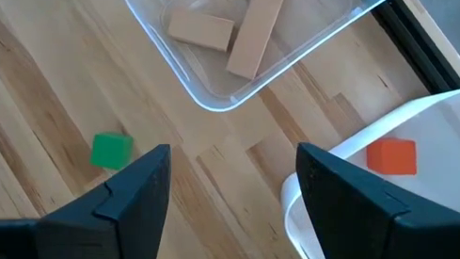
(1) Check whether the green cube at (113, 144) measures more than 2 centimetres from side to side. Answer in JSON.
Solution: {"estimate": true}
